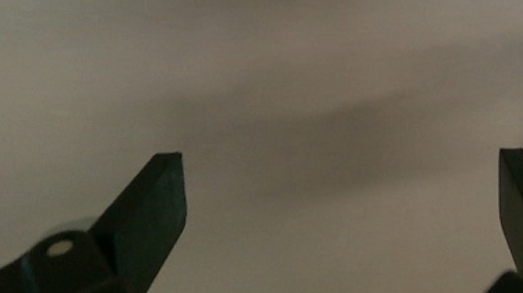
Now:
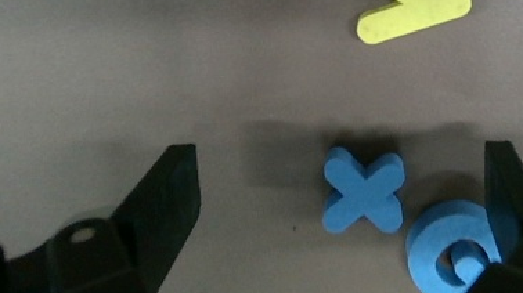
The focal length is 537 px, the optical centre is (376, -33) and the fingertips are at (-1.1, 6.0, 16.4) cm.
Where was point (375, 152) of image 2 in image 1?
out of view
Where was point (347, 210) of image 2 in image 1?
out of view
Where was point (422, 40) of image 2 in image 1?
out of view
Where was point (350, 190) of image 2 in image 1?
out of view
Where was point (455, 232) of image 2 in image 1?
out of view
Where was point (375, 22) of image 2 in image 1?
out of view
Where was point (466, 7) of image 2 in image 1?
out of view
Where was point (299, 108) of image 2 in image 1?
[510, 108]
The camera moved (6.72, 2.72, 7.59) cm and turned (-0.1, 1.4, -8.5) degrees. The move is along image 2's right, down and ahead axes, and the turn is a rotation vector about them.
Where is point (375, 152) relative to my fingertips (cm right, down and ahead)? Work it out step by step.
Match in image 1: out of view, so can't triangulate
Estimated depth ≈ 16.5 cm
Right of the camera = (x − centre x) × depth ÷ focal length = (375 − 376) × 16.5 ÷ 537 = 0.0 cm
Down from the camera = (y − centre y) × depth ÷ focal length = (152 − (-33)) × 16.5 ÷ 537 = 5.7 cm
Offset = (right, down, depth) − fingertips = (0.0, 5.7, 16.5) − (-1.1, 6.0, 16.4) = (1.1, -0.3, 0.1) cm
Between the fingers? yes
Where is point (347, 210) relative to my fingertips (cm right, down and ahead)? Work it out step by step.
Match in image 1: out of view, so can't triangulate
Estimated depth ≈ 15.9 cm
Right of the camera = (x − centre x) × depth ÷ focal length = (347 − 376) × 15.9 ÷ 537 = -0.9 cm
Down from the camera = (y − centre y) × depth ÷ focal length = (210 − (-33)) × 15.9 ÷ 537 = 7.2 cm
Offset = (right, down, depth) − fingertips = (-0.9, 7.2, 15.9) − (-1.1, 6.0, 16.4) = (0.2, 1.2, -0.5) cm
Between the fingers? maybe
